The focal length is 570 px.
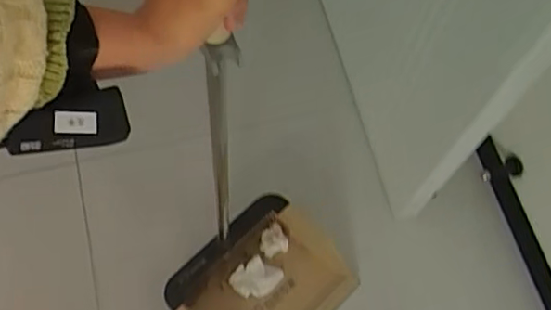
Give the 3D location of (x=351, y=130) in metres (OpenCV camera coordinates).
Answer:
(0.160, -0.052, 1.212)

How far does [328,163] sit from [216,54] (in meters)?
0.78

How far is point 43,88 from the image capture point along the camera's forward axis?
0.32 m

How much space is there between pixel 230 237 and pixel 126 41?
0.71 metres

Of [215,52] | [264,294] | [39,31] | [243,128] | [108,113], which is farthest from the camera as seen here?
[243,128]

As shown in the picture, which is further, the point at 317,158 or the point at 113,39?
the point at 317,158

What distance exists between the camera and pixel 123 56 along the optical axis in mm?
372

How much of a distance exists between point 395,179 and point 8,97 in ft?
2.79

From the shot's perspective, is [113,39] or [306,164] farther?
[306,164]

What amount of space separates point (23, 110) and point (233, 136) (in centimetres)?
86.3

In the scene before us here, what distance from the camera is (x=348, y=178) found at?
1230 millimetres

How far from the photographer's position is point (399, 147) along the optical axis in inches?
40.87

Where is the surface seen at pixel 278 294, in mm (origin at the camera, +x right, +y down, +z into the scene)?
(6, 256, 1050)

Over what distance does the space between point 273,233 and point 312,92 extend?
300 millimetres

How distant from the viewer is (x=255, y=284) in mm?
1044

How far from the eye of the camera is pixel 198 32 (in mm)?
385

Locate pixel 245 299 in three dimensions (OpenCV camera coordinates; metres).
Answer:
(-0.055, 0.262, 1.042)

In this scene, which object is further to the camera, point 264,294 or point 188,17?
point 264,294

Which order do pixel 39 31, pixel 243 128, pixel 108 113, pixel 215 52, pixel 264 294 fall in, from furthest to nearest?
pixel 243 128 → pixel 264 294 → pixel 215 52 → pixel 108 113 → pixel 39 31

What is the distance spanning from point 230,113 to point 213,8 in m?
0.78

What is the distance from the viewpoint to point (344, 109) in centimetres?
119.5

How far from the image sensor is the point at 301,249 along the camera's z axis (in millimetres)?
1097

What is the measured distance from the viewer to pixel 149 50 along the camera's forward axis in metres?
0.38
